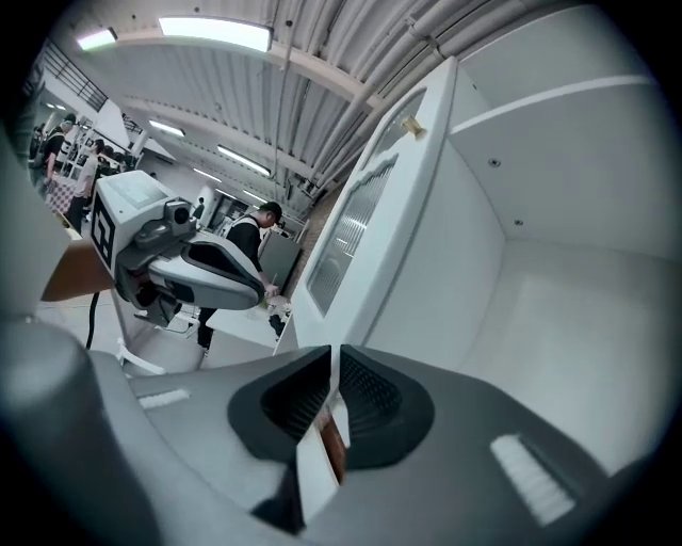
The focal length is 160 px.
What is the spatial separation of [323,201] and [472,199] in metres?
2.96

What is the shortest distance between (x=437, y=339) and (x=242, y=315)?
1.36 meters

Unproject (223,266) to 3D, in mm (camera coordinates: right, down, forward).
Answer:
(-122, -4, 151)

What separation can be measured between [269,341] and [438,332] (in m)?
1.15

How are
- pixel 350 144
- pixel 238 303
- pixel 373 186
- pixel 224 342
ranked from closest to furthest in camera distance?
pixel 238 303, pixel 373 186, pixel 224 342, pixel 350 144

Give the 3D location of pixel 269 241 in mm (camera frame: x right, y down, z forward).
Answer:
(-1016, -414, 2268)

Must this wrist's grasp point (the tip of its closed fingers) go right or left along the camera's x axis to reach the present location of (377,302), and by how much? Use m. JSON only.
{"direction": "right", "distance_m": 0.040}

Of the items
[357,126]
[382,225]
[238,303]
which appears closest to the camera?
[238,303]

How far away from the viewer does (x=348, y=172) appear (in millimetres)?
1874

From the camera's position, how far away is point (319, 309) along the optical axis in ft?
0.75

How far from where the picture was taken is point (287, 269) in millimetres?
2418

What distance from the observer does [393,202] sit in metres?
0.15

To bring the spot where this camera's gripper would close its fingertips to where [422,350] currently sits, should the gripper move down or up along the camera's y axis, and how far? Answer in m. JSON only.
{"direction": "down", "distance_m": 0.039}

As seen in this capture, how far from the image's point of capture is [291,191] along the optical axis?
3.60m

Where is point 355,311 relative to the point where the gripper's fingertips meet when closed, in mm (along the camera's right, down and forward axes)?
(22, -17, 27)

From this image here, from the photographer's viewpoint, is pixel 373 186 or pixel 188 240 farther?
pixel 373 186

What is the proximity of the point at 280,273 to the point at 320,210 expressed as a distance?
1.22m

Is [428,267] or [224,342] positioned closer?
[428,267]

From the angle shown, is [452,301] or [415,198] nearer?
[415,198]

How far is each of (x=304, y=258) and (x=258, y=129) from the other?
2289 millimetres

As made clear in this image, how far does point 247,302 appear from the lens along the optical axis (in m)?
0.13

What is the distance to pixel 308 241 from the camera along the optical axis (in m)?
2.38

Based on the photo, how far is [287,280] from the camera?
244.9 centimetres

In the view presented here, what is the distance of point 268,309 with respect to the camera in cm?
148.9

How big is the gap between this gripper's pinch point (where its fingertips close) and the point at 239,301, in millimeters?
85

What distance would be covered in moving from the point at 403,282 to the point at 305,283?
25.9 centimetres

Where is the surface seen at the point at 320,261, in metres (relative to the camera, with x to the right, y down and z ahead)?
(-0.039, -0.017, 0.351)
